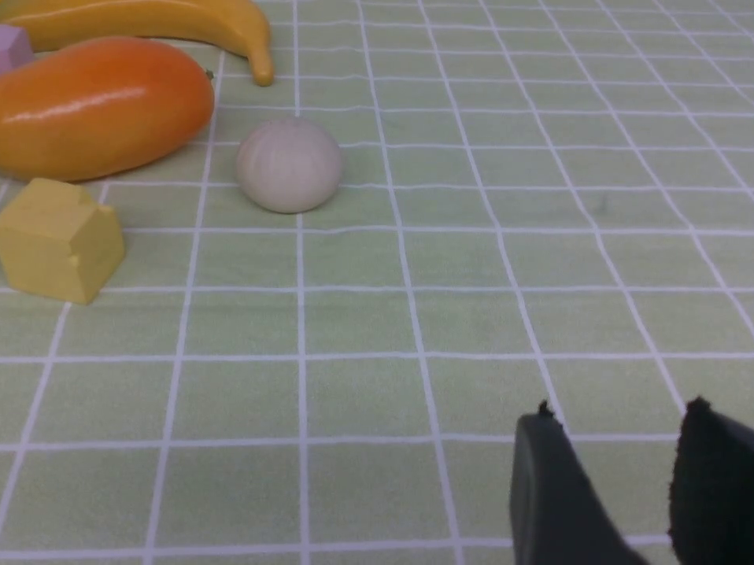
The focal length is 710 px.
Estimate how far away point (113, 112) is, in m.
0.332
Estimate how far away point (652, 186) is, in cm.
37.2
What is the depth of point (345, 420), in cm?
25.6
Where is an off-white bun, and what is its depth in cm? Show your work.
Position in the image: (288, 163)
Edge pixels: (235, 165), (343, 165)
Size in pixels = 343 - 235 = 108 px
Actual size: about 5.1 cm
Depth = focal length * actual size / size in pixels = 710 * 5.1 / 108 = 33.5 cm
